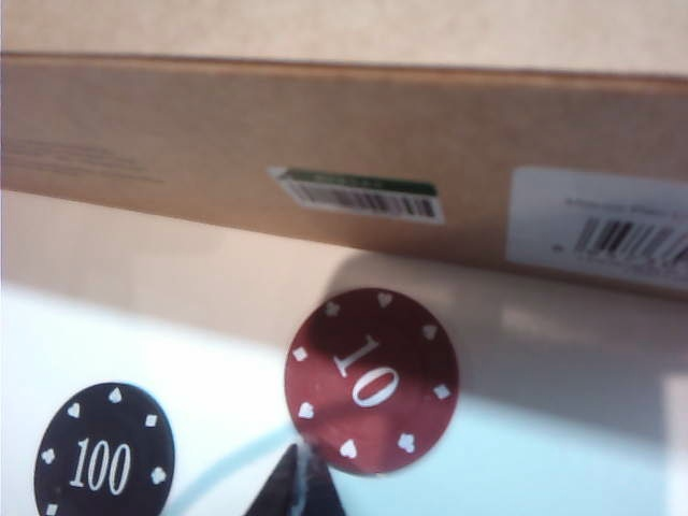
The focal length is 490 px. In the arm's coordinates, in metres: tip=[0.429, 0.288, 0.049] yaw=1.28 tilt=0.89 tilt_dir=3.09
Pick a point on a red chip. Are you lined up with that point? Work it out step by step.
Red chip: at (372, 381)
Where the gripper would land if lowered vertically: (319, 444)
Error right in the image ≈ 0.011 m
Error up in the image ≈ 0.013 m
Image right, in the arm's axes = (cos(yaw), sin(yaw)) = (cos(1.28), sin(1.28)) = (0.287, 0.958)
Image up, in the arm's axes = (-sin(yaw), cos(yaw)) = (-0.958, 0.287)
Move = error right × image right + error up × image up = 0.011 × (0.287, 0.958) + 0.013 × (-0.958, 0.287) = (-0.009, 0.014) m
New position = tip + move = (0.429, 0.288) + (-0.009, 0.014) = (0.420, 0.302) m
Length of the move = √((-0.009)² + 0.014²) = 0.017 m
Lined up (within 0.02 m)? 0.017 < 0.02, so yes
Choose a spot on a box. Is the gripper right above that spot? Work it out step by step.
Box: at (215, 151)
Where the gripper would land if lowered vertically: (319, 444)
Error right in the image ≈ -0.003 m
Error up in the image ≈ 0.045 m
Image right, in the arm's axes = (cos(yaw), sin(yaw)) = (cos(1.28), sin(1.28)) = (0.287, 0.958)
Image up, in the arm's axes = (-sin(yaw), cos(yaw)) = (-0.958, 0.287)
Move = error right × image right + error up × image up = -0.003 × (0.287, 0.958) + 0.045 × (-0.958, 0.287) = (-0.044, 0.010) m
New position = tip + move = (0.429, 0.288) + (-0.044, 0.010) = (0.385, 0.298) m
Length of the move = √((-0.044)² + 0.010²) = 0.045 m
Lined up (within 0.02 m)? 0.045 ≥ 0.02, so no
